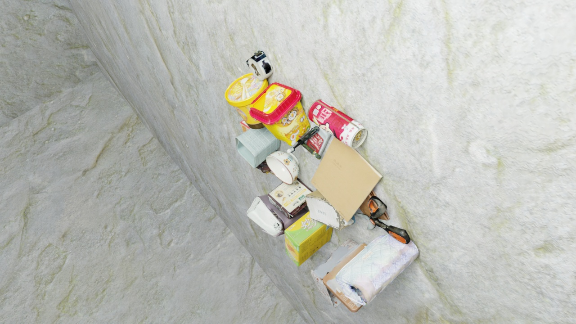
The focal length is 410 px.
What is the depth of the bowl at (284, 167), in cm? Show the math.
Edges: (288, 151), (288, 184)
Real span across the view ≈ 10.0 cm
Apparent span = 184 - 151 = 33 px
Distance = focal length * real span / apparent span = 410 * 10.0 / 33 = 124.2 cm
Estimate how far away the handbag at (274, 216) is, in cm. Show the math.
Edges: (252, 201), (301, 217)
Real span across the view ≈ 17.5 cm
Apparent span = sqrt((301 - 252)^2 + (217 - 201)^2) = 52 px
Distance = focal length * real span / apparent span = 410 * 17.5 / 52 = 138.0 cm
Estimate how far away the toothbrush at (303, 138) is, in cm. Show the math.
Edges: (286, 152), (318, 126)
Real span across the view ≈ 10.5 cm
Apparent span = sqrt((318 - 286)^2 + (152 - 126)^2) = 41 px
Distance = focal length * real span / apparent span = 410 * 10.5 / 41 = 105.0 cm
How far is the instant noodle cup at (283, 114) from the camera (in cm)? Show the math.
Edges: (262, 92), (307, 131)
Real span across the view ≈ 14.8 cm
Apparent span = sqrt((307 - 262)^2 + (131 - 92)^2) = 60 px
Distance = focal length * real span / apparent span = 410 * 14.8 / 60 = 101.1 cm
